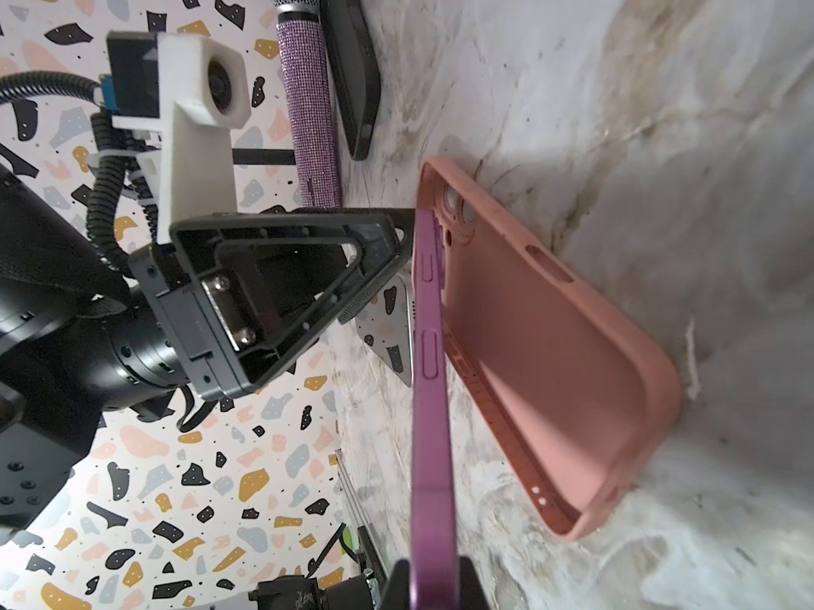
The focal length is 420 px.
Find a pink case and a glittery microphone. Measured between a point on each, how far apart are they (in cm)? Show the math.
Pink case: pixel (571, 381), depth ≈ 12.5 cm
Glittery microphone: pixel (296, 37), depth ≈ 36.0 cm
Gap across the image ≈ 30.6 cm
Depth gap = 36.0 - 12.5 = 23.5 cm
Straight-line distance = sqrt(gap across the image^2 + depth gap^2) = sqrt(30.6^2 + 23.5^2) = 38.6 cm
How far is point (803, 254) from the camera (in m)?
0.073
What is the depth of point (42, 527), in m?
0.630
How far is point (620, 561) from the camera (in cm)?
12.6
